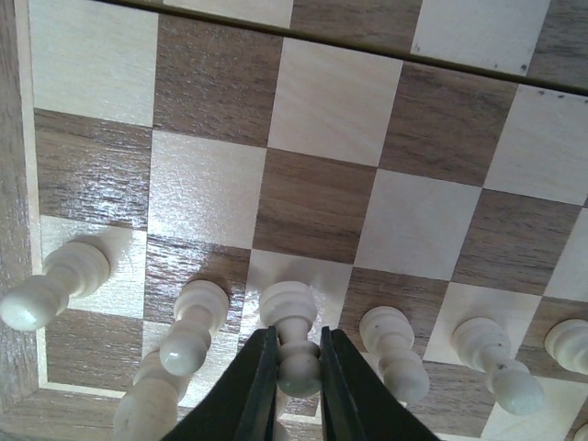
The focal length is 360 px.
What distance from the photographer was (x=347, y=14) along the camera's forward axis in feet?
0.284

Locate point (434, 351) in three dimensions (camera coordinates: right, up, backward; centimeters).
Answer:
(4.7, -4.3, -11.7)

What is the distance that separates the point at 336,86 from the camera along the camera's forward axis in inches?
3.60

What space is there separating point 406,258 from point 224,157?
6.0 cm

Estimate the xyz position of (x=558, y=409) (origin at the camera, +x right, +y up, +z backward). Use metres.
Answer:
(0.094, -0.067, -0.125)

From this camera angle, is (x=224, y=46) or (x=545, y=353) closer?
(x=224, y=46)

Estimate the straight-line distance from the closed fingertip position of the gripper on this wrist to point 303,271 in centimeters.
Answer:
2.3

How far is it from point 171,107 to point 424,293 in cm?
9.1

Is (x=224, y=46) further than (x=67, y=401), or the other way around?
(x=67, y=401)

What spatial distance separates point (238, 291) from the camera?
0.360 feet

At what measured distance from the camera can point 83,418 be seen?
0.125 meters

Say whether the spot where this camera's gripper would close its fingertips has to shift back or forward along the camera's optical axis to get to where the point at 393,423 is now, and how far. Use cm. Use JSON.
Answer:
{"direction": "back", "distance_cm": 4.3}

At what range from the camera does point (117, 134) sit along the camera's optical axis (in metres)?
0.095

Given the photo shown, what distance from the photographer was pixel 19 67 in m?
0.089

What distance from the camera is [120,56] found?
0.089m

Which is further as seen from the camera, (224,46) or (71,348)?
(71,348)

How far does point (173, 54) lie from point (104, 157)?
33 mm

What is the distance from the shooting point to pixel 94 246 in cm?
10.4

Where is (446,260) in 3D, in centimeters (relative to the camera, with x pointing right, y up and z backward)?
(4.6, -1.2, -10.7)

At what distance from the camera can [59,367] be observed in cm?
11.8

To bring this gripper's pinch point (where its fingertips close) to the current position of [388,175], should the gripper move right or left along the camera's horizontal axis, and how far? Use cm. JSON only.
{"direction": "right", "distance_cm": 2.5}

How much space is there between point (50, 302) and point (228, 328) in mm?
50

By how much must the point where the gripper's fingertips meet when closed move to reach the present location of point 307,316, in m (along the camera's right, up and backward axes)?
(0.003, 0.008, -0.002)

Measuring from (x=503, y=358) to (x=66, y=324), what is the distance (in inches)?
5.19

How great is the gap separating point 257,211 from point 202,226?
0.054 ft
